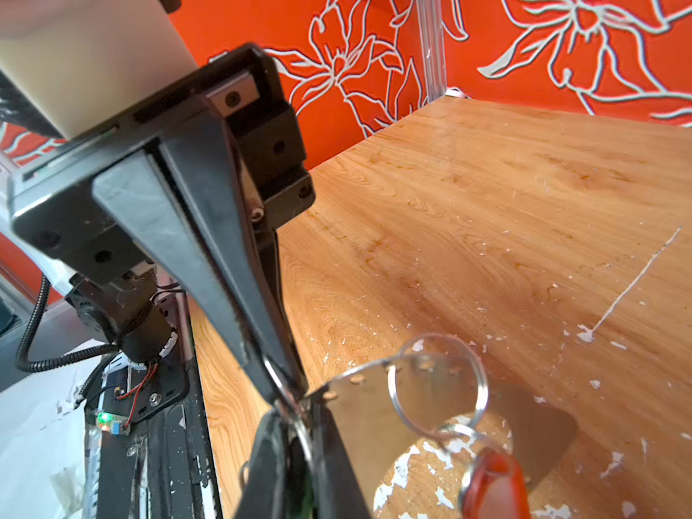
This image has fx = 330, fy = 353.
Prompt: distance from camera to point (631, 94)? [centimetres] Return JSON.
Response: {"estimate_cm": 57}

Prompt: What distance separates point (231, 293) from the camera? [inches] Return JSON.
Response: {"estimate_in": 3}

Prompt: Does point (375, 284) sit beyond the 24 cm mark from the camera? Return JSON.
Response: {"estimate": true}

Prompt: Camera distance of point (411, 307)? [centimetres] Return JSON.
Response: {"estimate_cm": 40}

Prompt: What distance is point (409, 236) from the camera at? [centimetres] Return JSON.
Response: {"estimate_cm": 49}

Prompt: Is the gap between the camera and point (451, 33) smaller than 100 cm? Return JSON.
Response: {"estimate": true}

